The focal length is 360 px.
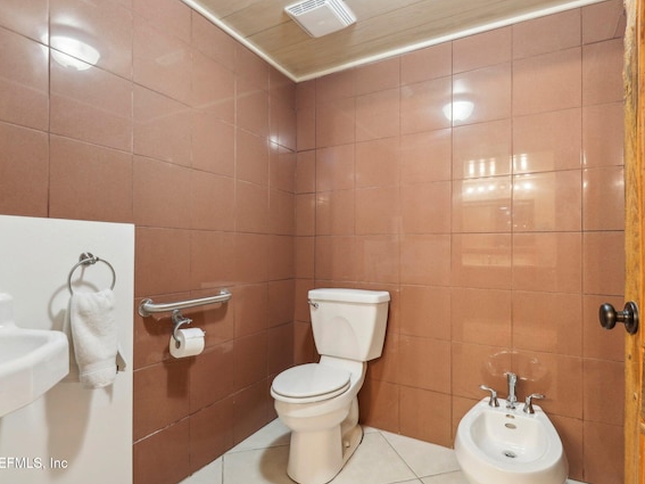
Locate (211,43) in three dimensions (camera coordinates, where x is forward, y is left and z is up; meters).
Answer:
(1.79, 0.56, 1.00)

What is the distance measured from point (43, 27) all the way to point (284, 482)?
201cm

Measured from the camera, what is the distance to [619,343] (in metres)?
1.67

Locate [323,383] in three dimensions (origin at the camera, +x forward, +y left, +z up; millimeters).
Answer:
(1676, -2, -656)

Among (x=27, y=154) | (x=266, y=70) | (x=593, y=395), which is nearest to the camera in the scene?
(x=27, y=154)

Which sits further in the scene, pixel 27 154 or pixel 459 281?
pixel 459 281

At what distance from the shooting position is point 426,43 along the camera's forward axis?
206 cm

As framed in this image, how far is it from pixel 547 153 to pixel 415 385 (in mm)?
1383

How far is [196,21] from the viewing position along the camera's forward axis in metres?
1.71

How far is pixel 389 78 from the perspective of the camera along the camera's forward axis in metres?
2.15

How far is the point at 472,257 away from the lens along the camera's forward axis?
6.35ft

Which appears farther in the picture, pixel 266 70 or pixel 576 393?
pixel 266 70

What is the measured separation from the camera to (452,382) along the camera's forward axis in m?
1.96

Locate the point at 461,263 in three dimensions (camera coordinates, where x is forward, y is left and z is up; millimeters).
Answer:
(1958, -735, -115)

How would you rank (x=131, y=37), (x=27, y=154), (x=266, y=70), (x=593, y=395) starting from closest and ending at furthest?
(x=27, y=154) < (x=131, y=37) < (x=593, y=395) < (x=266, y=70)

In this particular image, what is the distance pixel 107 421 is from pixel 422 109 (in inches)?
82.9

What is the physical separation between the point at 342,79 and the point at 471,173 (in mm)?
1005

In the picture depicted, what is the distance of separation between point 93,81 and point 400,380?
2.05 m

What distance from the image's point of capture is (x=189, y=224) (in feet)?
5.46

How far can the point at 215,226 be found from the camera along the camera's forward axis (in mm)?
1814

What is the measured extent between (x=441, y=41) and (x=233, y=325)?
1928 millimetres

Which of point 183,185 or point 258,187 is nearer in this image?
point 183,185

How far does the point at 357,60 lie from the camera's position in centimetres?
223
